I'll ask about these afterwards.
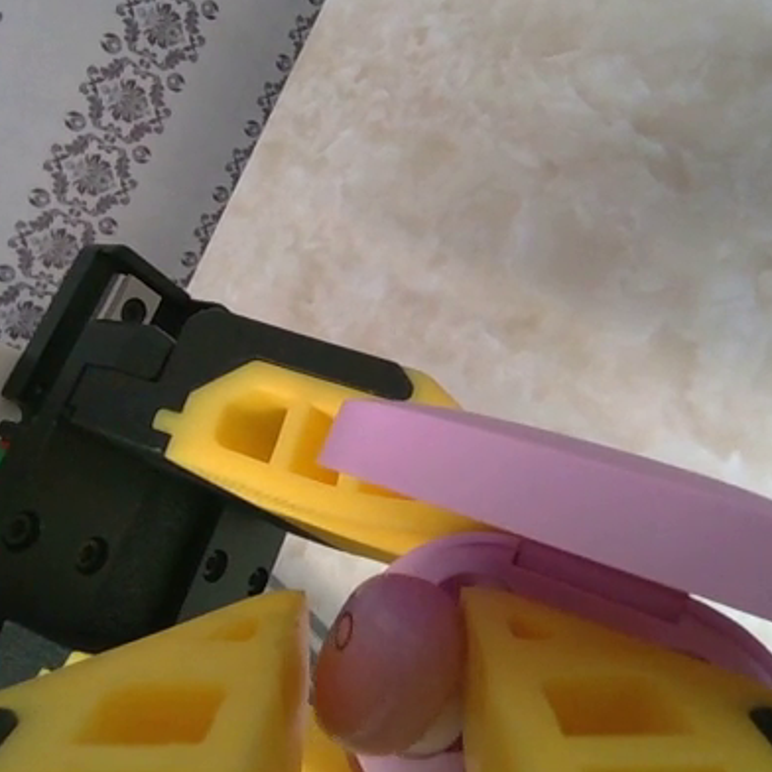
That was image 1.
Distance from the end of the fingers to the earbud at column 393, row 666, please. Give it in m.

Around 0.013m.

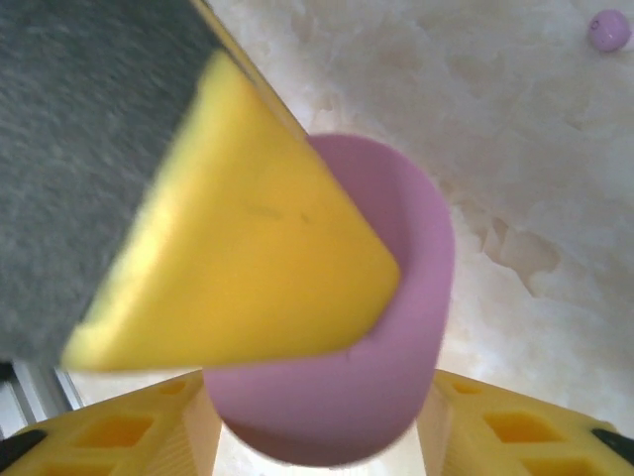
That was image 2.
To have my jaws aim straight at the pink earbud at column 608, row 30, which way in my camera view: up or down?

Up.

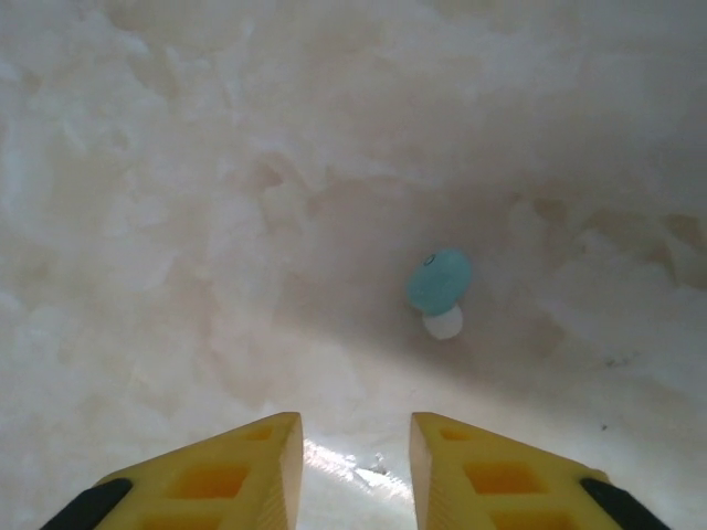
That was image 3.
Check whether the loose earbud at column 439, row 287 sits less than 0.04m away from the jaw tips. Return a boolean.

False

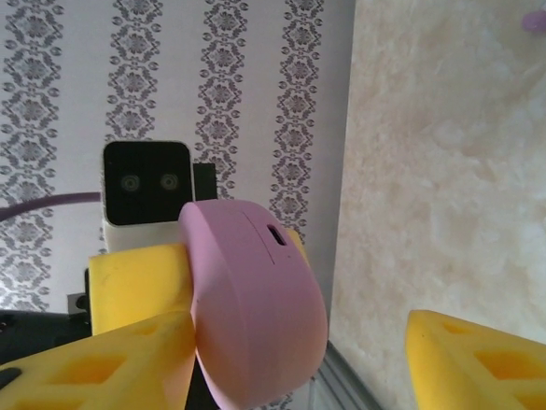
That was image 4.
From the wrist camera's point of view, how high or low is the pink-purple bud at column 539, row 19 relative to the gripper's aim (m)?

Up 0.069m.

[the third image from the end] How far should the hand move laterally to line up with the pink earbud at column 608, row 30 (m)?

Right 0.154m.

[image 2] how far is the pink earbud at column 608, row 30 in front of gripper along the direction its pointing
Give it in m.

Around 0.163m.

